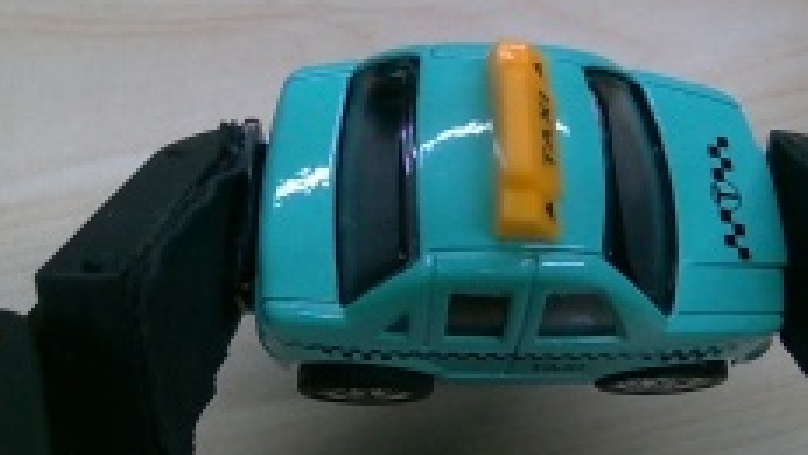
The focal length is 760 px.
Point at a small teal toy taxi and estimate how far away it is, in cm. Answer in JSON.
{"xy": [515, 225], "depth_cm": 7.0}
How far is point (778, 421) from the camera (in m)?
0.131
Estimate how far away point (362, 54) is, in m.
0.163
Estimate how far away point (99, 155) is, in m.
0.148
